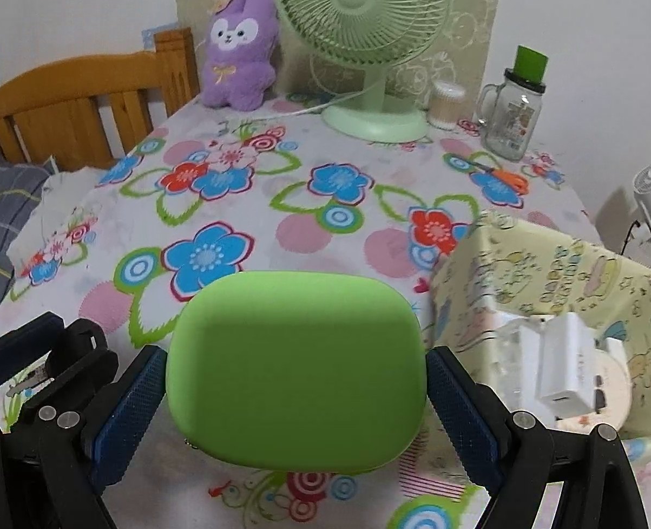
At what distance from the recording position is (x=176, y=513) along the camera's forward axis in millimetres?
149

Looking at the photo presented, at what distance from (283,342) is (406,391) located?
44mm

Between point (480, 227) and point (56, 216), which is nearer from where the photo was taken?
point (480, 227)

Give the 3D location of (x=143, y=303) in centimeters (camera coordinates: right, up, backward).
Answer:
(-15.3, -3.4, -25.1)

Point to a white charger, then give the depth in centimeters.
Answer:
(565, 370), 15.2 centimeters

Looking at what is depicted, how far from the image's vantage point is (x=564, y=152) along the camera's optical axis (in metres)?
0.563

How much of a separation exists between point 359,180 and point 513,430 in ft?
1.143

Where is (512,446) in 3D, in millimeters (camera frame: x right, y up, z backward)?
(47, -44, -64)

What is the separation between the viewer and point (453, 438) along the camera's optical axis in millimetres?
86

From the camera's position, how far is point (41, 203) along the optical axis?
1.376 ft

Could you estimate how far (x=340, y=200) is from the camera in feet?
1.176

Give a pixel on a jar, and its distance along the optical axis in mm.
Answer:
(513, 115), 417 mm

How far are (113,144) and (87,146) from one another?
8.5cm

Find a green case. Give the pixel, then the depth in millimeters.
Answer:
(297, 370), 104 millimeters

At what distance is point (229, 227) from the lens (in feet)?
1.049

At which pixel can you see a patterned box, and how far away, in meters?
(570, 278), 0.212 meters

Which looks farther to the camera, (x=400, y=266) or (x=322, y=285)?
(x=400, y=266)

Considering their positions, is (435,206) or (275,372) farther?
(435,206)

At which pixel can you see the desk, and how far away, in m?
[354, 234], 0.321 m

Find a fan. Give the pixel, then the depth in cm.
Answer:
(362, 12), 29.6 cm

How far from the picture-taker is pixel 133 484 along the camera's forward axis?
0.156 m

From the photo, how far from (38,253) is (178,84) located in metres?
0.442

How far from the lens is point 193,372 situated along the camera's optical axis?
0.099 meters
